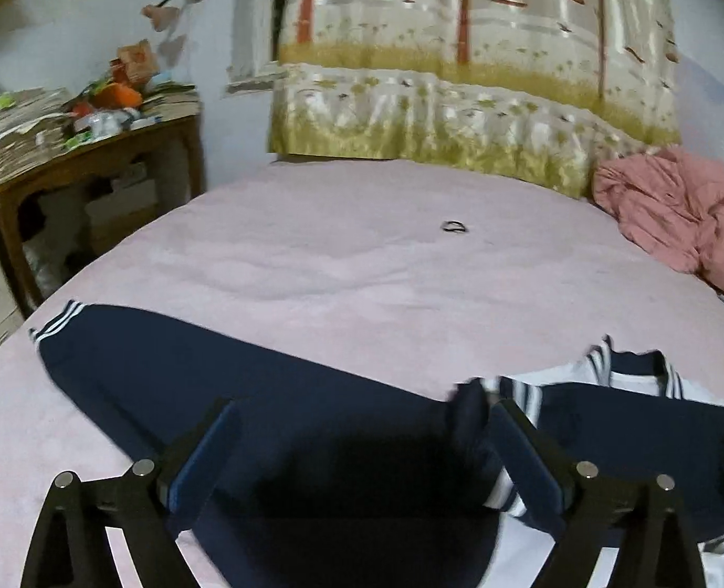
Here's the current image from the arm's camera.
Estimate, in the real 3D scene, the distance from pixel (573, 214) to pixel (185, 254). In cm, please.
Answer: roughly 94.2 cm
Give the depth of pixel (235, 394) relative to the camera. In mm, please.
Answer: About 244 mm from the camera.
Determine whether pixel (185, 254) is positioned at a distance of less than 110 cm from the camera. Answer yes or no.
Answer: Yes
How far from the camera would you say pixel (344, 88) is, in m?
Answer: 0.885 m or so.
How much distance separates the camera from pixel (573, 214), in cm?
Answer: That's 75.1 cm.
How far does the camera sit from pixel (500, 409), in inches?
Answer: Around 4.0 in.
